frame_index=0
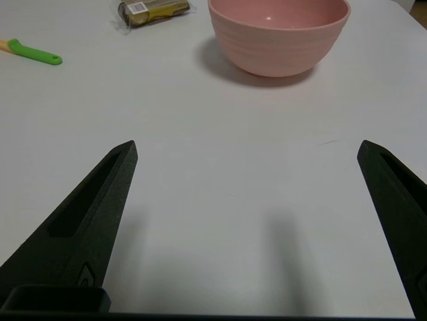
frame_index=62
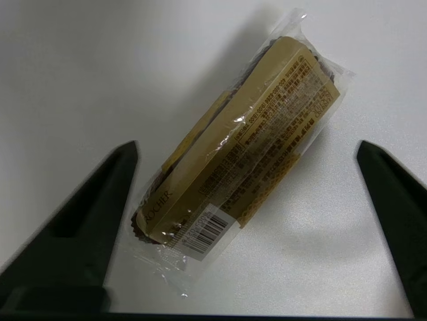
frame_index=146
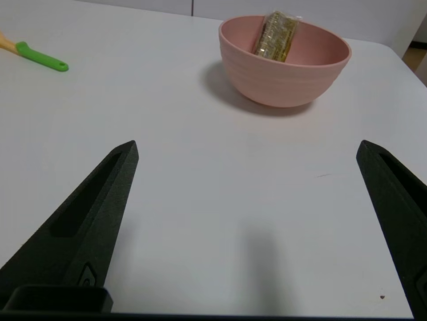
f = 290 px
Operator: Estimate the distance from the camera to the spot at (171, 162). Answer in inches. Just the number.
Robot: 10
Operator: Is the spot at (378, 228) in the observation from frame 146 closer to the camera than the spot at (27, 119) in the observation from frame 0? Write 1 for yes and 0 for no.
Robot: 1
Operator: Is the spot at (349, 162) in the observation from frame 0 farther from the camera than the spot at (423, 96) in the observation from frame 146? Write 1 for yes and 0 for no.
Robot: 0
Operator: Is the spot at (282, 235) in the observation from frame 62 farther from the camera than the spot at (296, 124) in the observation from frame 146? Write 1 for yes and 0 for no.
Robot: 0
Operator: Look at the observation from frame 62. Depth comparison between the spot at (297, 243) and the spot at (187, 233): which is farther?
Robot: spot at (297, 243)
